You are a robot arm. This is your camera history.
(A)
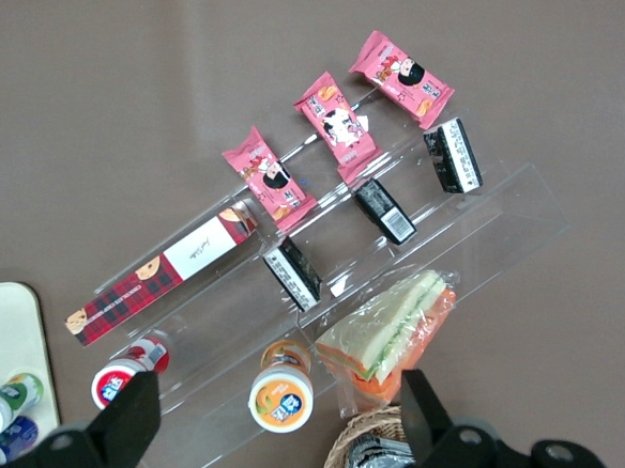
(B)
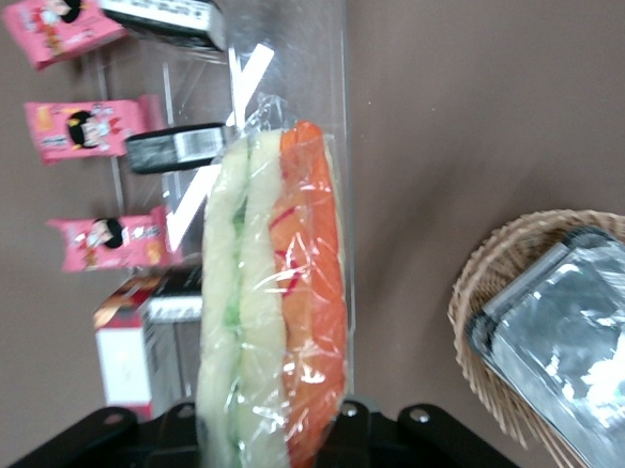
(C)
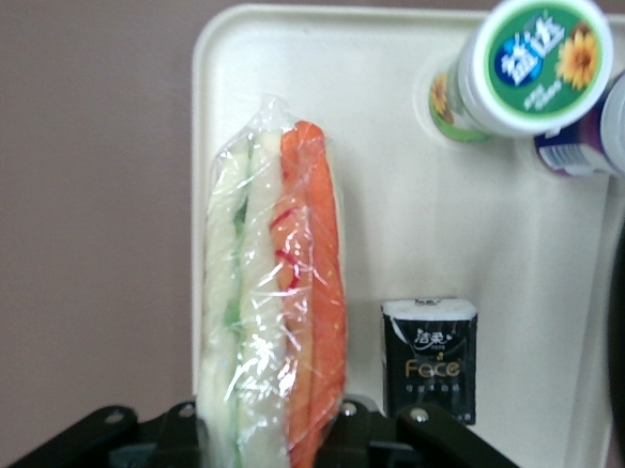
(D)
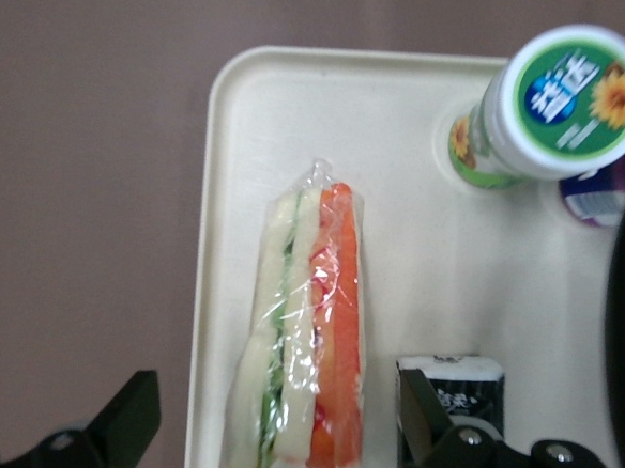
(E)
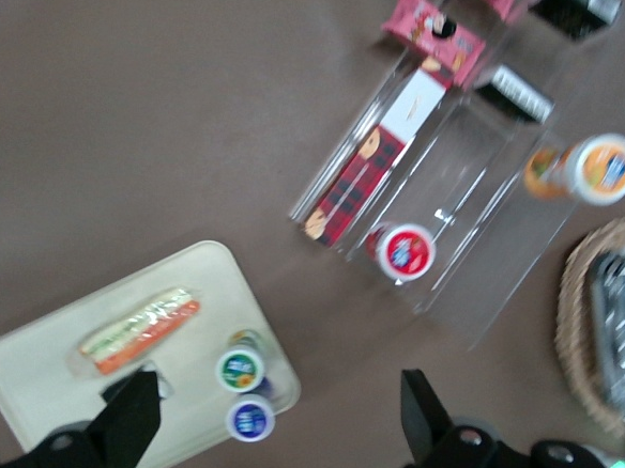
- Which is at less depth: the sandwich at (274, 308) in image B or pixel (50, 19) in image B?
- The sandwich at (274, 308) in image B is closer to the camera.
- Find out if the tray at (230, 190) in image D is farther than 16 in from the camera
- no
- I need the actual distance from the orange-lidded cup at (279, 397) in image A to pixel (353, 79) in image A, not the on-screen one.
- About 16.0 in, straight-line.
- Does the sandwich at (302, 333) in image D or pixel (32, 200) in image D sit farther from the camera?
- Pixel (32, 200) in image D is further away.
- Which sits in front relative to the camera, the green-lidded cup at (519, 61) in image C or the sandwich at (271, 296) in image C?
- Should be the sandwich.
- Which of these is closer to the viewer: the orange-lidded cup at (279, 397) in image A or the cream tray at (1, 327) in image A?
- That would be the orange-lidded cup.
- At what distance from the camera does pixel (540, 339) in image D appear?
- Roughly 9.3 in.
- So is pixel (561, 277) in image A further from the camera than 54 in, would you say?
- no
